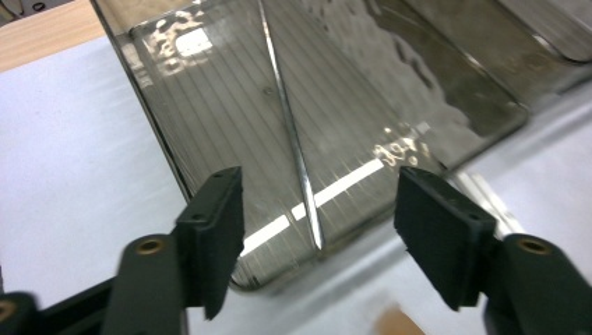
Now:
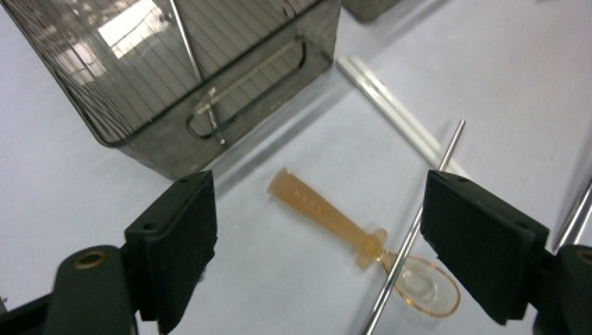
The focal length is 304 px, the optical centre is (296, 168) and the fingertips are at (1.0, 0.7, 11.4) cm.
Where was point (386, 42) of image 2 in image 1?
[510, 163]
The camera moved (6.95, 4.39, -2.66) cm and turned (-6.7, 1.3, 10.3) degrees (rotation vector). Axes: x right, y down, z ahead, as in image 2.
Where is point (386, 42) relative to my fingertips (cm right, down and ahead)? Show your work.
In image 1: (510, 163)
Lens distortion: small
Corrected for the turn = (510, 163) rotated by (6.7, -1.3, -10.3) degrees = (496, 90)
Shift in x = 496 - 386 = 110 px
Pixels from centre = 496 - 296 = 200 px
Depth = (focal length * move right - pixels from centre * move ahead) / shift = (304 * 6.95 - 200 * (-2.66)) / 110 = (2112.8 - (-532)) / 110 = 2644.8 / 110 = 24.0 cm
Right of the camera = (x - centre x) * depth / focal length = (386 - 296) * 24.0 / 304 = 7.1 cm
Down from the camera = (y - centre y) * depth / focal length = (42 - 168) * 24.0 / 304 = -9.9 cm
From the fingertips = (right, down, depth) - fingertips = (7.1, -9.9, 24.0) - (1.0, 0.7, 11.4) = (6.1, -10.6, 12.6) cm
Is that point where the fingertips would close? no
